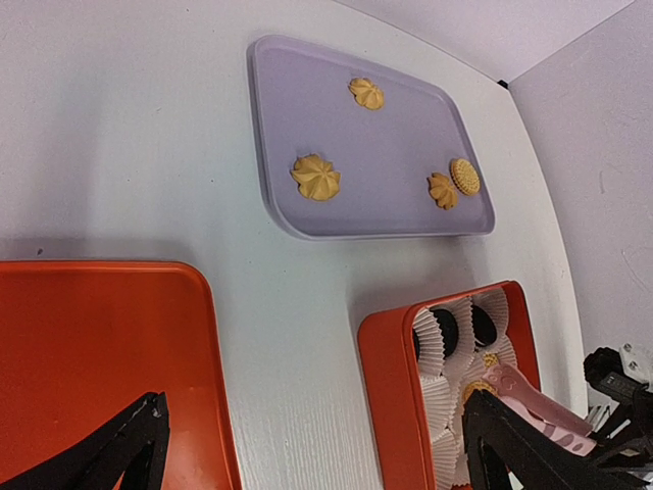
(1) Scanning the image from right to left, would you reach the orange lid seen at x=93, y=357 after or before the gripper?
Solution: After
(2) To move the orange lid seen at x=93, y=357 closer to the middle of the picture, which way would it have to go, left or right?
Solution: Right
